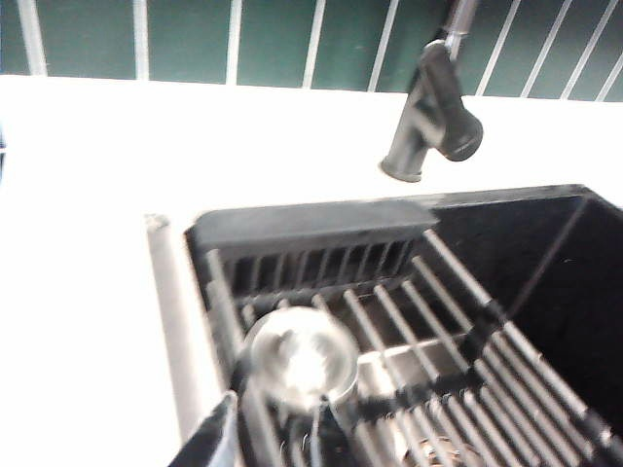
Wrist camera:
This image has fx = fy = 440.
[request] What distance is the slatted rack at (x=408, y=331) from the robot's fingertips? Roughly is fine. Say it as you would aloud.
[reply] thirty centimetres
